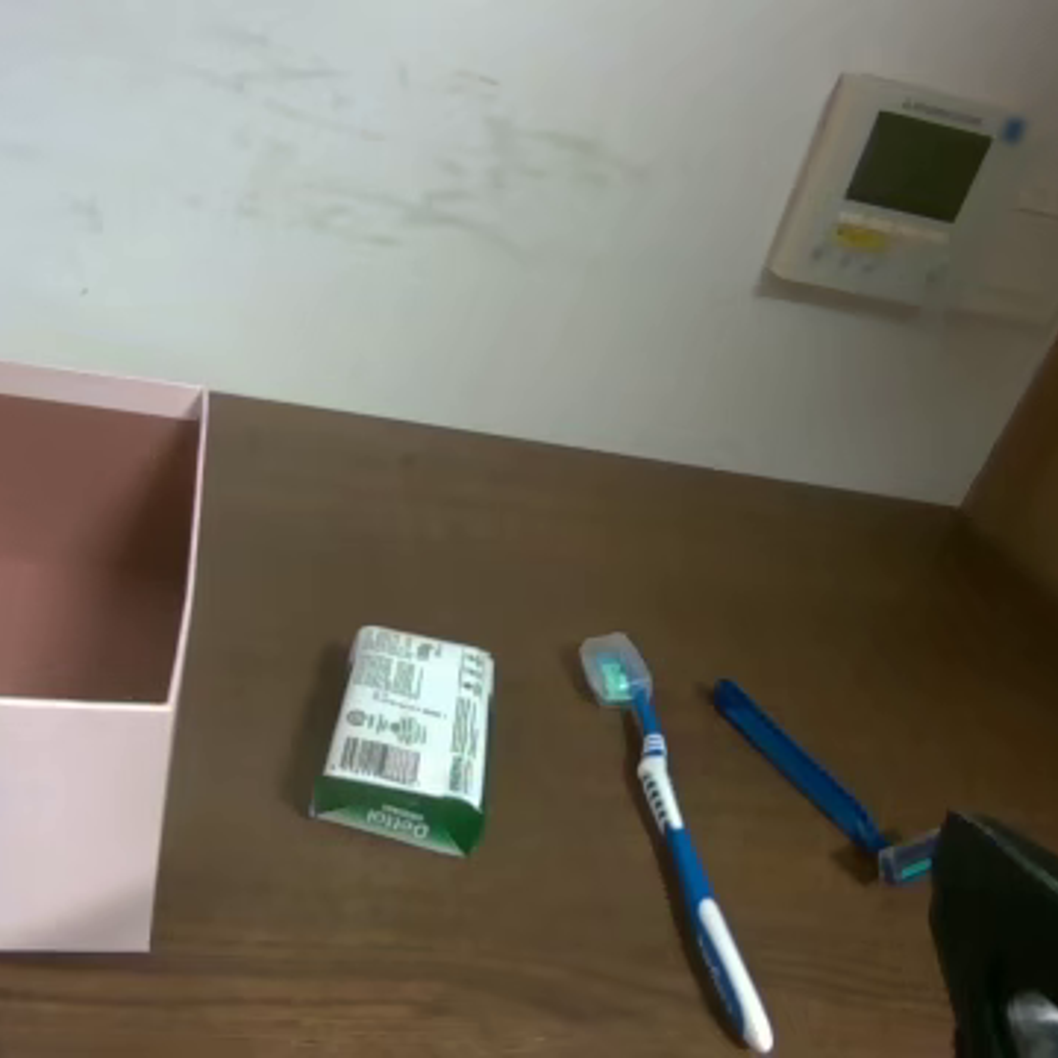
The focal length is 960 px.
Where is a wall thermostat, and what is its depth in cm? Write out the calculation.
Pixel: (912, 171)
Edge pixels: (875, 295), (925, 92)
Size in the image = √((925 - 875)² + (295 - 92)²) = 209 px
Real size ≈ 12.2 cm
Depth = focal length · real size / size in the image = 960 · 12.2 / 209 = 56.0 cm
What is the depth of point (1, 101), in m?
0.517
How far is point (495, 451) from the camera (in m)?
0.629
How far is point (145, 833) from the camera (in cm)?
23.8
